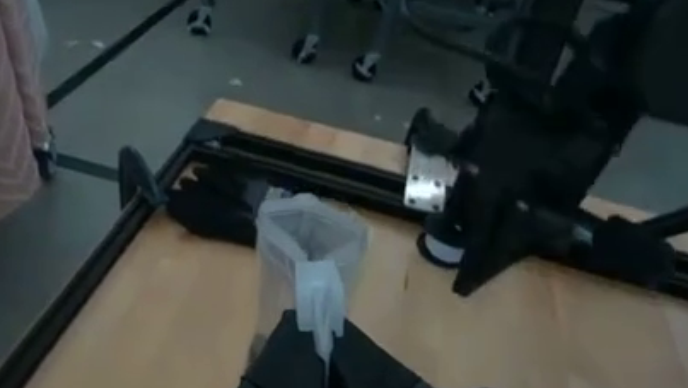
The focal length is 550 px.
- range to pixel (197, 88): 97.5 inches
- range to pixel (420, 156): 31.9 inches
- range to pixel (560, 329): 24.4 inches
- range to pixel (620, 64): 13.0 inches
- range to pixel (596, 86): 14.3 inches
